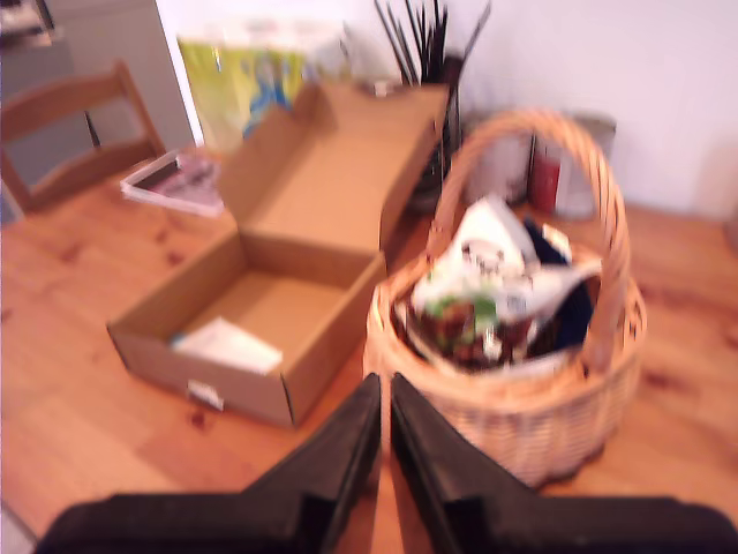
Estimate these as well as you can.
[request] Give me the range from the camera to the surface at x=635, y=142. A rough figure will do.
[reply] Close to 71 cm.
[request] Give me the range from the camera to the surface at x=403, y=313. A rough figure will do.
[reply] Close to 40 cm.
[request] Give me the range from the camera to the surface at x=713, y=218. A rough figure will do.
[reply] Close to 70 cm.
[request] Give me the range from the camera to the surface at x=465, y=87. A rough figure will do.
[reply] Close to 81 cm.
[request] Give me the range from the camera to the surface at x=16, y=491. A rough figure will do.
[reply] Close to 43 cm.
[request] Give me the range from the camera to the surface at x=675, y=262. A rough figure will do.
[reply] Close to 62 cm.
